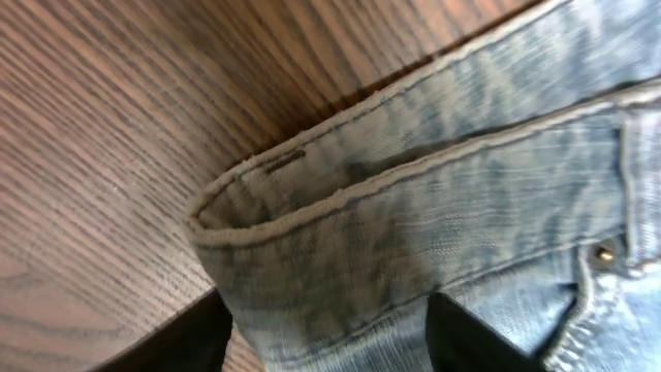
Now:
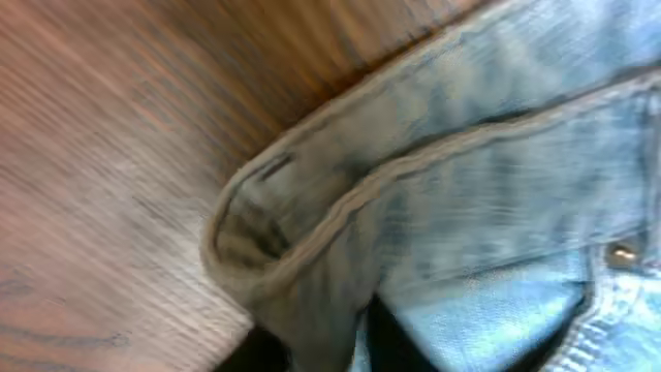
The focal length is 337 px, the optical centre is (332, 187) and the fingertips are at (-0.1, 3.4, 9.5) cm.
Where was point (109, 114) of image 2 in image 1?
[130, 120]
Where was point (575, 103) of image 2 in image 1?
[548, 117]
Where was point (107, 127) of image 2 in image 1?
[127, 132]
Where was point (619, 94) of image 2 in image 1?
[585, 110]
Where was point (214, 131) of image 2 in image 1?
[224, 137]
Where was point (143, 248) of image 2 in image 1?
[152, 244]
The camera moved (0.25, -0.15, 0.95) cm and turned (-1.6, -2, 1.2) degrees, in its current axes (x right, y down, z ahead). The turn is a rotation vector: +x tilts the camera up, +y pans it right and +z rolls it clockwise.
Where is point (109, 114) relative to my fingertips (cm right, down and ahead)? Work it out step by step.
Same point in image 1: (130, 120)
Lens distortion: small
Corrected for the turn = (130, 120) rotated by (1.6, 2, -1.2) degrees = (143, 116)
Shift in x = 143 - 109 = 34 px
Pixels from centre = 143 - 332 = -189 px
Depth = (focal length × move right - pixels from centre × move ahead) / shift = (337 × 0.25 - (-189) × 0.95) / 34 = (84.25 - (-179.55)) / 34 = 263.8 / 34 = 7.8 cm
Right of the camera = (x - centre x) × depth / focal length = (109 - 332) × 7.8 / 337 = -5.2 cm
Down from the camera = (y - centre y) × depth / focal length = (114 - 187) × 7.8 / 337 = -1.7 cm
Offset = (right, down, depth) - fingertips = (-5.2, -1.7, 7.8) - (-0.1, 3.4, 9.5) = (-5.1, -5.1, -1.7) cm
Between the fingers? no
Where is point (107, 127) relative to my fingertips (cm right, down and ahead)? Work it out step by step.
Same point in image 1: (127, 132)
Lens distortion: small
Corrected for the turn = (127, 132) rotated by (1.6, 2, -1.2) degrees = (141, 128)
Shift in x = 141 - 107 = 34 px
Pixels from centre = 141 - 332 = -191 px
Depth = (focal length × move right - pixels from centre × move ahead) / shift = (337 × 0.25 - (-191) × 0.95) / 34 = (84.25 - (-181.45)) / 34 = 265.7 / 34 = 7.8 cm
Right of the camera = (x - centre x) × depth / focal length = (107 - 332) × 7.8 / 337 = -5.2 cm
Down from the camera = (y - centre y) × depth / focal length = (127 - 187) × 7.8 / 337 = -1.4 cm
Offset = (right, down, depth) - fingertips = (-5.2, -1.4, 7.8) - (-0.1, 3.4, 9.5) = (-5.1, -4.8, -1.7) cm
Between the fingers? no
